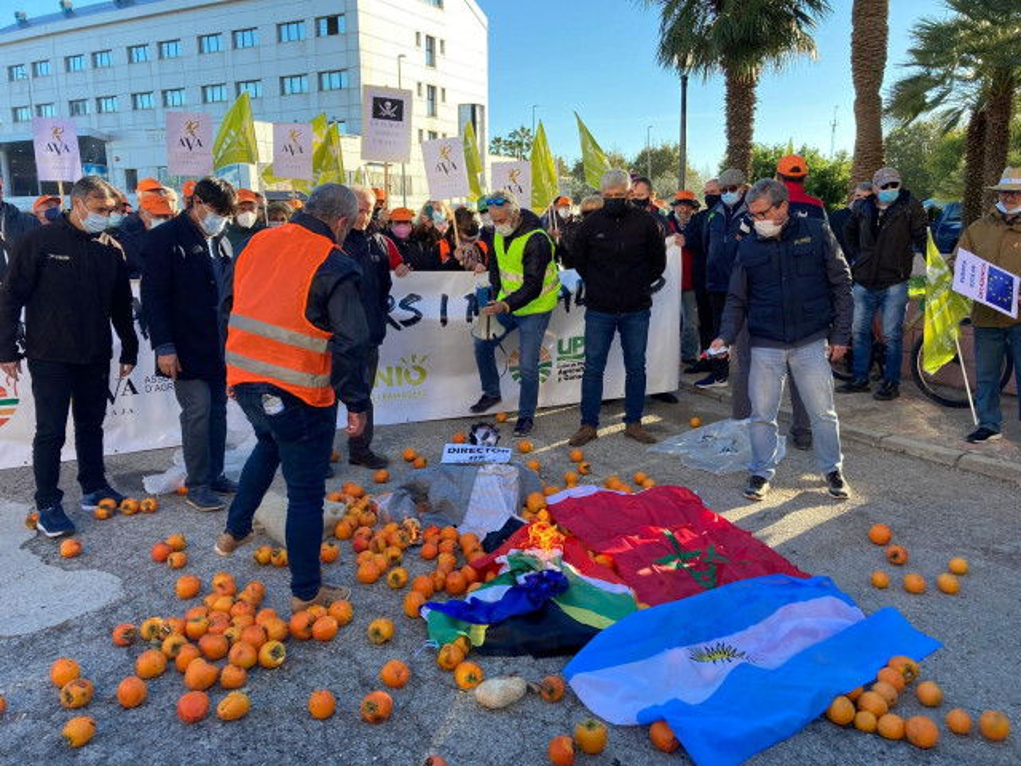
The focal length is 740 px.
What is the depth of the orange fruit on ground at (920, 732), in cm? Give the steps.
Opposite edges: (904, 732), (939, 732)
Real size: about 12.7 cm
Size in the image = 939 - 904 = 35 px
Depth = focal length * real size / size in the image = 740 * 12.7 / 35 = 268.5 cm
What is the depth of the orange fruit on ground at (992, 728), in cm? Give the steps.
Opposite edges: (978, 725), (1010, 725)
Real size: about 11.8 cm
Size in the image = 1010 - 978 = 32 px
Depth = focal length * real size / size in the image = 740 * 11.8 / 32 = 272.9 cm
